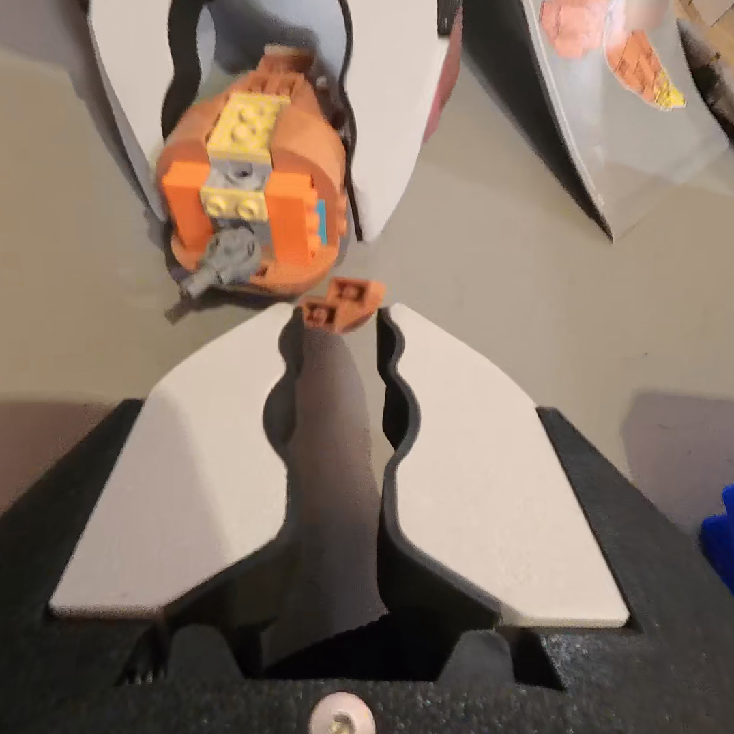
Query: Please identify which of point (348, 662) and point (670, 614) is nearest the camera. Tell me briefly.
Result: Looks like point (670, 614).
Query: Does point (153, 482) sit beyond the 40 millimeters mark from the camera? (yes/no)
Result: yes
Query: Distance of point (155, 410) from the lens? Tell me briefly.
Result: It's 91 millimeters away.
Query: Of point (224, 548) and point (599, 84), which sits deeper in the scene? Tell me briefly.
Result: I think point (599, 84).
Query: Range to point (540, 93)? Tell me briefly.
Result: The camera is 259 millimeters from point (540, 93).
